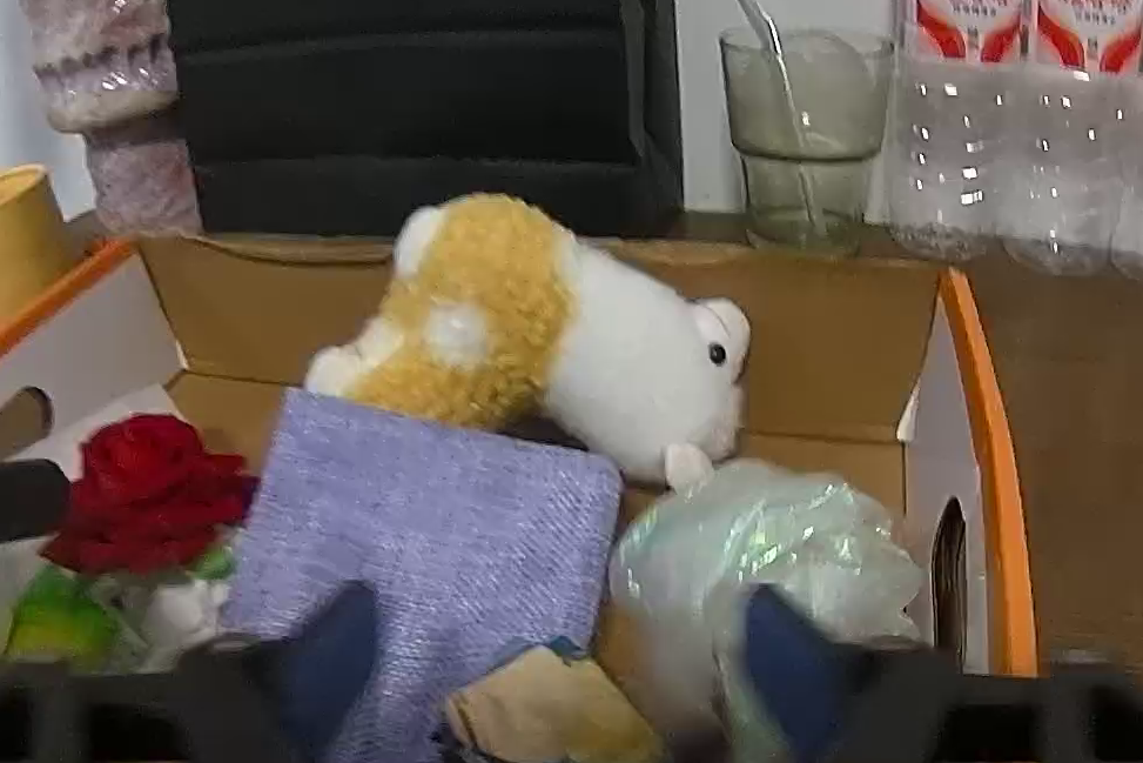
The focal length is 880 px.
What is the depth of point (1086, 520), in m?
0.258
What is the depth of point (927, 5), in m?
0.352
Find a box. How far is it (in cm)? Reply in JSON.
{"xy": [871, 380], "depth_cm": 28.7}
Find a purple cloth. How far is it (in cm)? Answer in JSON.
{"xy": [479, 540], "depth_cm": 23.1}
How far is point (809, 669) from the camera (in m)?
0.098
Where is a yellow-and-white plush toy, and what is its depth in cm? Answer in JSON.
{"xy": [499, 316], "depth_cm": 24.8}
